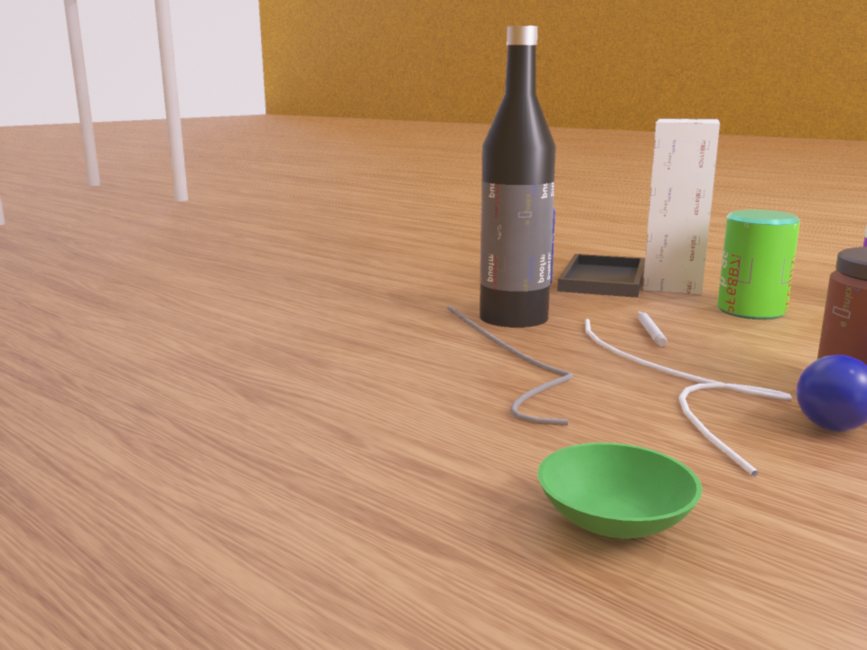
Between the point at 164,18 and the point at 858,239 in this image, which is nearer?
the point at 858,239

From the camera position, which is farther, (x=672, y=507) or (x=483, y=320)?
(x=483, y=320)

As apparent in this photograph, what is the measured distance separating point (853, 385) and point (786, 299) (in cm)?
31.8

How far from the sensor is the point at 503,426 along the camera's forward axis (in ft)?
1.976

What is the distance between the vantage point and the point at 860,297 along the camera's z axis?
61.7 centimetres

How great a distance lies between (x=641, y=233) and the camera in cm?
133.7

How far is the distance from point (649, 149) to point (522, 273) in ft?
7.278

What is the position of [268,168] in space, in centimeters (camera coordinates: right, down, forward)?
(-47.8, -45.4, 229.3)

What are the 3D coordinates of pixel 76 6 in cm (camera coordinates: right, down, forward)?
(-82.1, -73.1, 181.7)

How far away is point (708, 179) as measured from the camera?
3.019 ft

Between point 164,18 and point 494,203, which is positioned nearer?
point 494,203

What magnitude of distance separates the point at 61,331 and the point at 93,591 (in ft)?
1.600

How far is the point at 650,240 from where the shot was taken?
0.960 metres

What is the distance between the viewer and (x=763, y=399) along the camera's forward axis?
651 mm

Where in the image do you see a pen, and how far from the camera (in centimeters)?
[652,329], 80.0 centimeters

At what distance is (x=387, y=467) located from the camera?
0.540 m

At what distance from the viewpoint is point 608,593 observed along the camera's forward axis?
40.8 cm

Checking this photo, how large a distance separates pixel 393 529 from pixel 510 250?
413 millimetres
